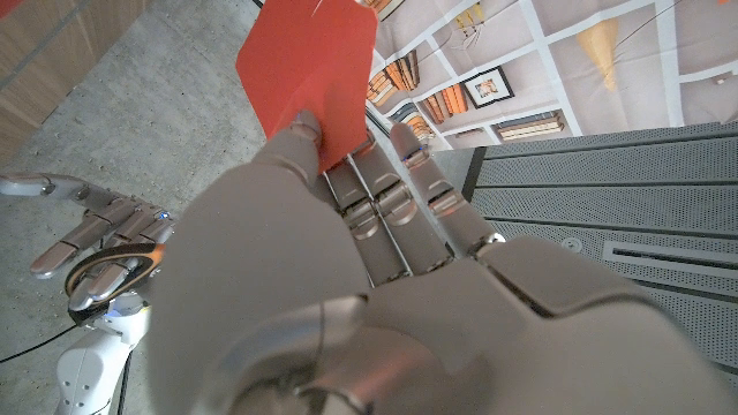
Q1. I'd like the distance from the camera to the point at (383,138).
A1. 112.1 cm

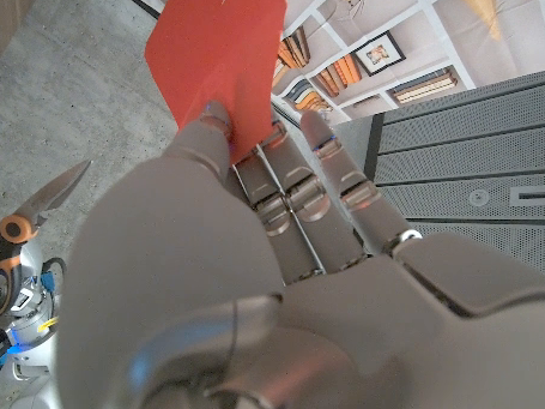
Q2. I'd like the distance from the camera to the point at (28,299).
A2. 34.1 cm

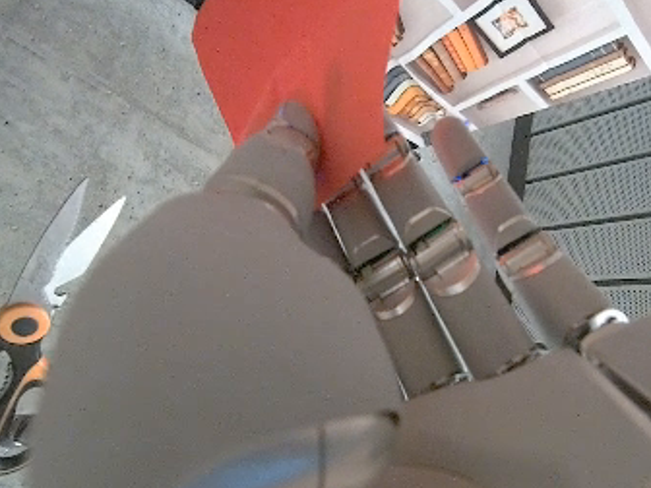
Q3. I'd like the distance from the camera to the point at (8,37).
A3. 77.9 cm

